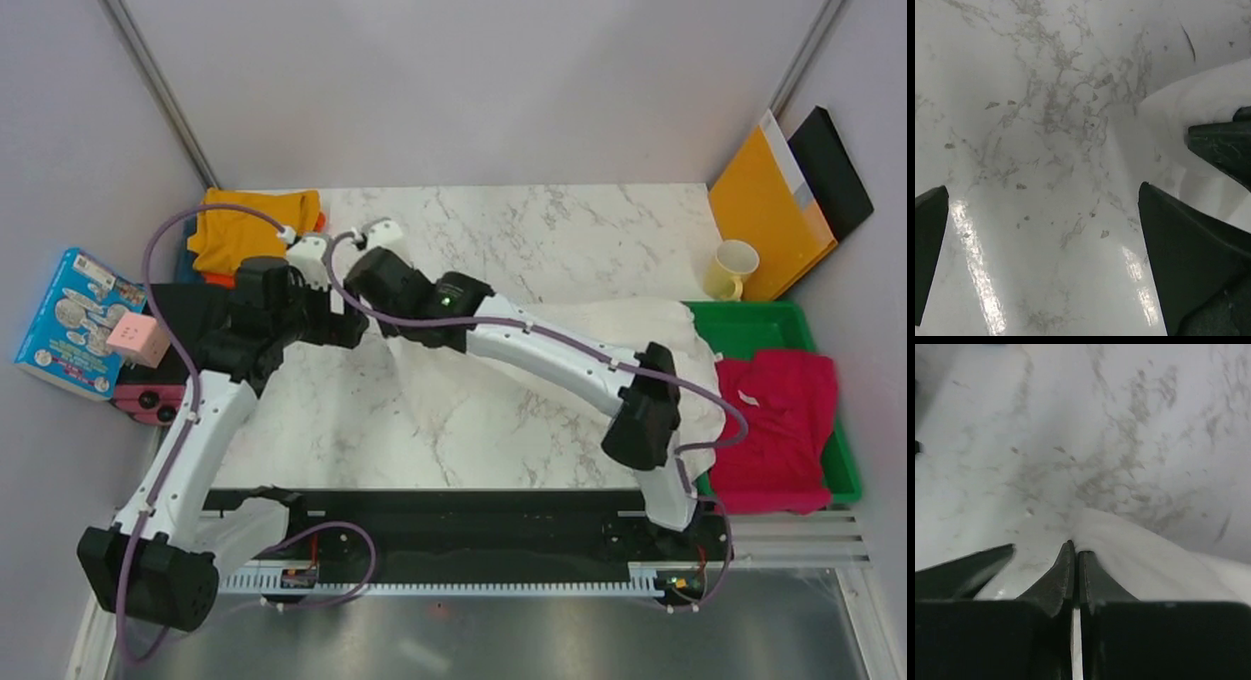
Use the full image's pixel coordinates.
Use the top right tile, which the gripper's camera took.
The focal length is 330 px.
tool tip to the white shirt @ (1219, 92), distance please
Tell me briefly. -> Distance from the claw tips to the white shirt @ (1219, 92) is estimated at 4 inches.
